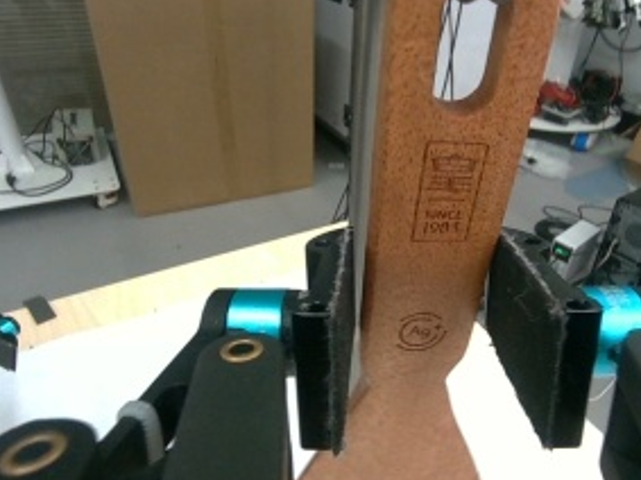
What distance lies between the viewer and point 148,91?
1.78 m

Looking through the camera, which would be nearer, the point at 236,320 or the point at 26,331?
the point at 236,320

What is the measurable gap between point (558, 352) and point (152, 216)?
205.6cm

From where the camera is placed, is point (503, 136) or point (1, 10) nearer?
point (503, 136)

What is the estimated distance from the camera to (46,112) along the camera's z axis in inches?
94.42

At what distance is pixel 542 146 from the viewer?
262.4 centimetres

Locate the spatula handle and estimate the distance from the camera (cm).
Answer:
(424, 277), 9.1 cm

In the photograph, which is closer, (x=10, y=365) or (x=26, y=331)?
(x=10, y=365)

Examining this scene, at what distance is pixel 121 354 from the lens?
53.1 centimetres

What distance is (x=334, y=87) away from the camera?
2.43 m

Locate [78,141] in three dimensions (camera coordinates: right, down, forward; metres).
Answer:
(-0.987, -0.404, 2.137)

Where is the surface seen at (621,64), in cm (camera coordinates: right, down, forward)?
(190.3, -111.3, 293.8)

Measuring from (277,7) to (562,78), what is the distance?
188.9cm

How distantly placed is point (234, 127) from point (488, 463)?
1.72m

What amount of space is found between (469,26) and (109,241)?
180.9 centimetres

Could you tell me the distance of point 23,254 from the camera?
5.896ft

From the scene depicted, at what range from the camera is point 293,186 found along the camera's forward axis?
2.18 metres

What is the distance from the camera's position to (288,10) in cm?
178.2
